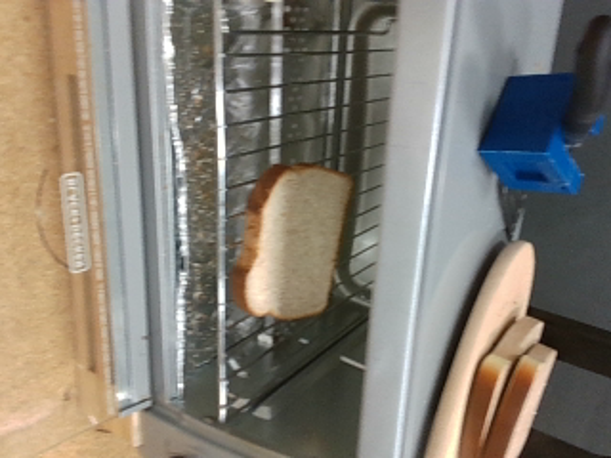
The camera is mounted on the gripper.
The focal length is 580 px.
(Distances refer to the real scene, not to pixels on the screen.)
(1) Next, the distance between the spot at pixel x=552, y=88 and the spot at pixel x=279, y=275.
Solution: Estimated: 0.19 m.
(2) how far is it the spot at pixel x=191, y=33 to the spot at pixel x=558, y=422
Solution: Close to 0.52 m.
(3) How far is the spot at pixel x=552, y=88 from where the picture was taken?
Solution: 0.30 m from the camera.
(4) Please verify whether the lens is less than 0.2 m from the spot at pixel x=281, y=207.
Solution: No.
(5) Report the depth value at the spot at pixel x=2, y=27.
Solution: I'd say 0.33 m.
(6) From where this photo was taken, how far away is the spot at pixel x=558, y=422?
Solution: Its depth is about 0.60 m.
